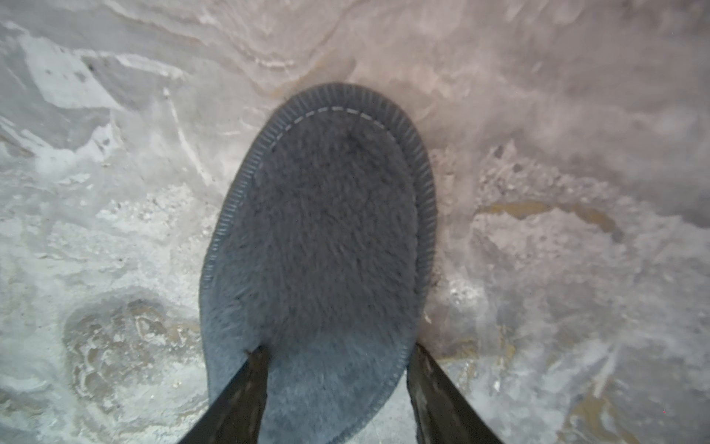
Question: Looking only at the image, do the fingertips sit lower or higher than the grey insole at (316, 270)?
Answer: lower

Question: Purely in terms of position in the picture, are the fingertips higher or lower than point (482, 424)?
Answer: higher

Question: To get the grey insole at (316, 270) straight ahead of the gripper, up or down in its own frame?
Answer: up

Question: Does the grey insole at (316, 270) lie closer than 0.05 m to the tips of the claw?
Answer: yes

